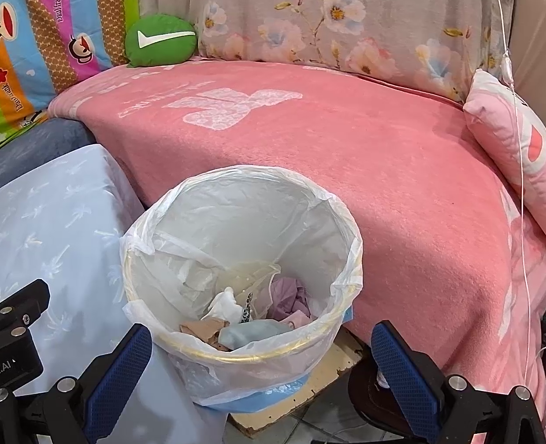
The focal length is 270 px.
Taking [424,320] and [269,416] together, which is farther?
[269,416]

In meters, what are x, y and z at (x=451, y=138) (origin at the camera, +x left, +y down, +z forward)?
(-0.373, -0.185, 0.466)

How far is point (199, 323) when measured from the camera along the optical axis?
1.172 ft

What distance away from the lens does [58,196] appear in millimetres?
367

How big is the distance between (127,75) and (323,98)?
83.2cm

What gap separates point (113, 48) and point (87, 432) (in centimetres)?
144.9

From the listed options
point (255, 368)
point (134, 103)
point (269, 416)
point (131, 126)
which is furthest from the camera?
point (134, 103)

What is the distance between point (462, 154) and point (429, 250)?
0.292 meters

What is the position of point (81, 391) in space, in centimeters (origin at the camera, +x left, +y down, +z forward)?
(5.8, 5.0, 5.5)

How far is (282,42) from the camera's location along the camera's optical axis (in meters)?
0.886

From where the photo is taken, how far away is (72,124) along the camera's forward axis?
2.245ft

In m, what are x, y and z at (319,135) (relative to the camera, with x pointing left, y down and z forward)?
(-0.075, -0.141, 0.423)

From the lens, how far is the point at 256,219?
1.309 feet

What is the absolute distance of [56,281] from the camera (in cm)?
24.0

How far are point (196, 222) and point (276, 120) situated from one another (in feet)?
0.768

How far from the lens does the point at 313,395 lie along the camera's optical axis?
38.9 cm

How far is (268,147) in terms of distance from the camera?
0.384m

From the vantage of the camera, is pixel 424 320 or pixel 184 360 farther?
pixel 424 320

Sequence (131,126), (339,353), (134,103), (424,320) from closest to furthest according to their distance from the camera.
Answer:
1. (424,320)
2. (339,353)
3. (131,126)
4. (134,103)

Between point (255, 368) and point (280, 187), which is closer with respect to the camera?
point (255, 368)

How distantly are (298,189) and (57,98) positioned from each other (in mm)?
1172

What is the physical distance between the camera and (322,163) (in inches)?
14.01

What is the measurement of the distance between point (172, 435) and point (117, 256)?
0.671 ft
